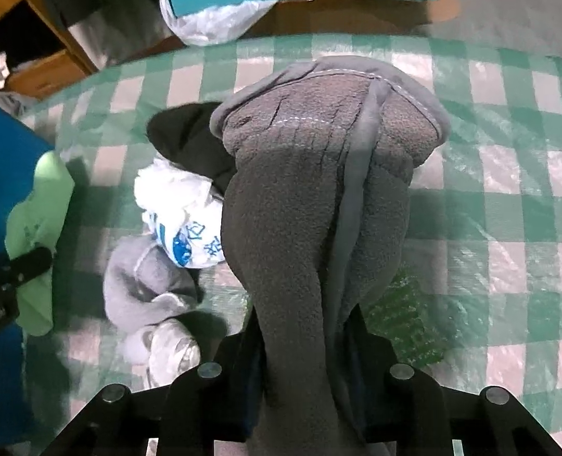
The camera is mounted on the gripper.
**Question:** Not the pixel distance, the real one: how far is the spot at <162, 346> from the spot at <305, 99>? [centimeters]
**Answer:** approximately 14.2 cm

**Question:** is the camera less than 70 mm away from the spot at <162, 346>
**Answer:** no

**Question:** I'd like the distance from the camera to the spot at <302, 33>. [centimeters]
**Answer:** approximately 40.2 cm

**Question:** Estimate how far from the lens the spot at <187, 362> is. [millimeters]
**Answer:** approximately 151 mm

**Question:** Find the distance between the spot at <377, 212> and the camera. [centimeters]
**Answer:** approximately 11.0 cm

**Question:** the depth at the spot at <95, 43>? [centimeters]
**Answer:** approximately 55.1 cm

